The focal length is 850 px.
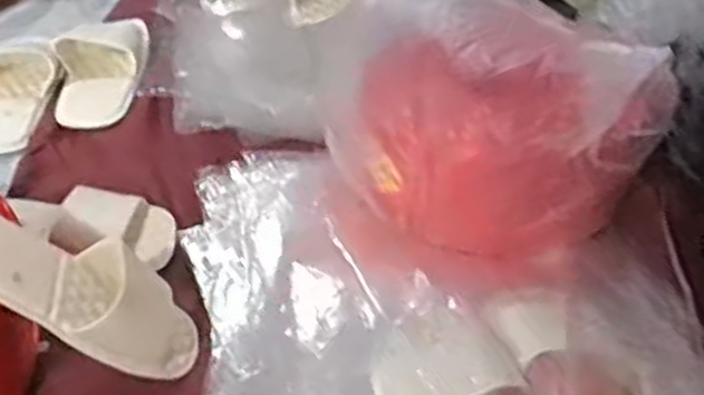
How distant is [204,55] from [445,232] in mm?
386

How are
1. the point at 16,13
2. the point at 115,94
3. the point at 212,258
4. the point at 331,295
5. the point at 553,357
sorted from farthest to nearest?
the point at 16,13 > the point at 115,94 > the point at 212,258 > the point at 331,295 > the point at 553,357

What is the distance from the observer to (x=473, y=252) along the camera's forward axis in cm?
82.9

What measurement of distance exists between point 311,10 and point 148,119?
0.968 feet

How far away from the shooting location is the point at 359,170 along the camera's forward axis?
85.9 cm

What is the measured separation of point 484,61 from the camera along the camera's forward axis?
0.791 m

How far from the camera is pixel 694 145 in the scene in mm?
944

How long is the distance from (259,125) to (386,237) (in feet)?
0.695

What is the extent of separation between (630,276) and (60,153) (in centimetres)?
64.7

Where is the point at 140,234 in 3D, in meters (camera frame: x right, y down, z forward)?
(-0.218, 0.039, 0.857)

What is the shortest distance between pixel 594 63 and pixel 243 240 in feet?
1.191

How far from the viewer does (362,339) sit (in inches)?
27.01

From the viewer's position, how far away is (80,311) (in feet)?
2.202

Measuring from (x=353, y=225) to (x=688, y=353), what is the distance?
0.339m

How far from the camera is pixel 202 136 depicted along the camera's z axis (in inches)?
39.62

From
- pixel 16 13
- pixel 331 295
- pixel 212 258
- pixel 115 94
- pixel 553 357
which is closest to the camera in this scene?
pixel 553 357

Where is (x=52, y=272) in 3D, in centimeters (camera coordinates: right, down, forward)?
(-24.3, 6.1, 67.2)

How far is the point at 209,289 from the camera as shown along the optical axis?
2.655 ft

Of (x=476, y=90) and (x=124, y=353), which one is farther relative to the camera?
(x=476, y=90)

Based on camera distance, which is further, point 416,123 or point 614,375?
point 416,123

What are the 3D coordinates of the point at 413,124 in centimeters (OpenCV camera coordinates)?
(5.6, -6.8, 79.3)

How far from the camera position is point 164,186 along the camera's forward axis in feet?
3.051

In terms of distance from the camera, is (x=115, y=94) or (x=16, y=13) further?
(x=16, y=13)
